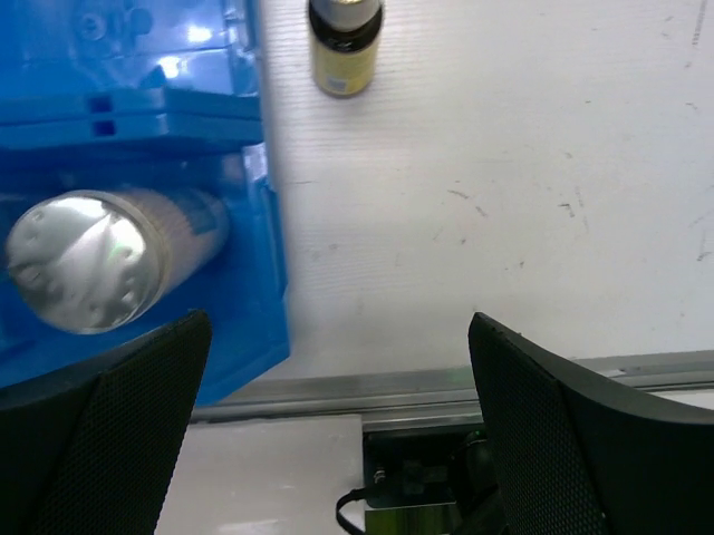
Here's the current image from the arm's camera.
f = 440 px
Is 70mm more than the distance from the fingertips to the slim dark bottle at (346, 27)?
no

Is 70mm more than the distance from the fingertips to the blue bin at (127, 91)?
no

